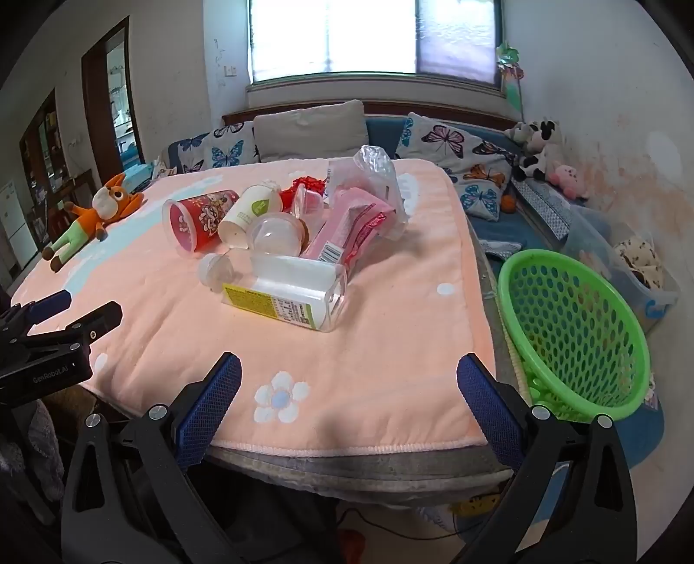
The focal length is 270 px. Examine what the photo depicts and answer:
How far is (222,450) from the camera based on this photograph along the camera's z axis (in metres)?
0.153

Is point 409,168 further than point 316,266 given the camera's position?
Yes

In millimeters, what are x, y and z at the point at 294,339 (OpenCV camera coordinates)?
(-49, 53, 230)

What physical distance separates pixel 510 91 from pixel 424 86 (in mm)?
661

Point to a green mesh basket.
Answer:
(573, 326)

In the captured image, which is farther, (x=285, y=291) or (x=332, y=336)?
(x=285, y=291)

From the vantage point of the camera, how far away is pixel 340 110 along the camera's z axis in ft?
3.659

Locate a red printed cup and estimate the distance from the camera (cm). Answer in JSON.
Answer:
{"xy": [200, 219], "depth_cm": 31.8}

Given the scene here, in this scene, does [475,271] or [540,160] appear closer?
[475,271]

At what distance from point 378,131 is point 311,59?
3.759 ft

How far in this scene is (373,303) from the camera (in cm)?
26.2

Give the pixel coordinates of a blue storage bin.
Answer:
(642,278)

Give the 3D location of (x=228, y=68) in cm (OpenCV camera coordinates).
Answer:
(-88.8, -154.4, 134.3)

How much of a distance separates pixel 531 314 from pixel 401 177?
15.26 inches

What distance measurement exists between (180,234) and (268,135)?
1106 millimetres

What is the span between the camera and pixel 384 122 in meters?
1.180

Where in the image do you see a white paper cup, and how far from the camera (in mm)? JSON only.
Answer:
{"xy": [247, 213], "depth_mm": 321}

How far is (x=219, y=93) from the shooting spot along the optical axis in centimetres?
135.8

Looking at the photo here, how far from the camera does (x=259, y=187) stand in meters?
0.353

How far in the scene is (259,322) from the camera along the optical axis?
0.245 meters

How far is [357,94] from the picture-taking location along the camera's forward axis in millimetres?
1654

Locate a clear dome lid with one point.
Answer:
(276, 234)

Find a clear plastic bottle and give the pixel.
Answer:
(286,295)
